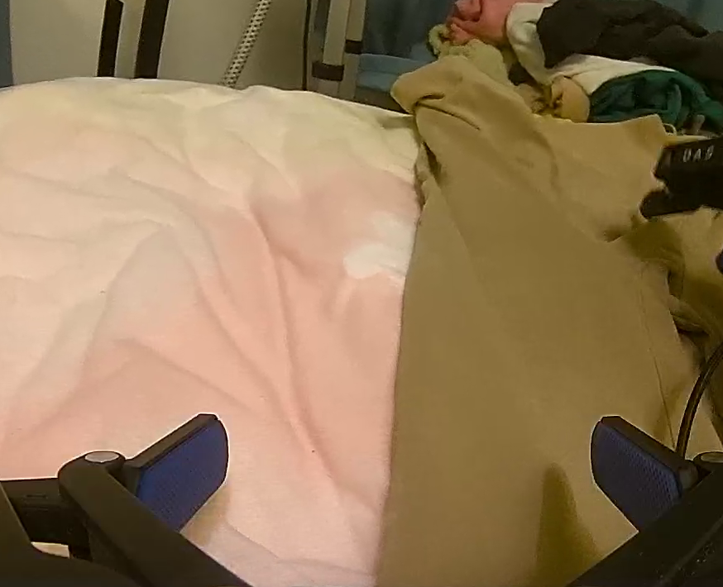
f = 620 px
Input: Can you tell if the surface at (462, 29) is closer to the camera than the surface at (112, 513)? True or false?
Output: false
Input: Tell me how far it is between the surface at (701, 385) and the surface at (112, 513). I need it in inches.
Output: 9.6
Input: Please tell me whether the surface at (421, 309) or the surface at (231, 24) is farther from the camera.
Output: surface at (231, 24)
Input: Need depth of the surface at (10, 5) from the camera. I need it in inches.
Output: 51.1
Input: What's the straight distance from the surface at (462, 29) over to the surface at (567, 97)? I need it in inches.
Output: 11.5
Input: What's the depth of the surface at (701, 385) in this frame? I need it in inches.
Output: 9.4
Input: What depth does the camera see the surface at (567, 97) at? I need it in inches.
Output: 39.2
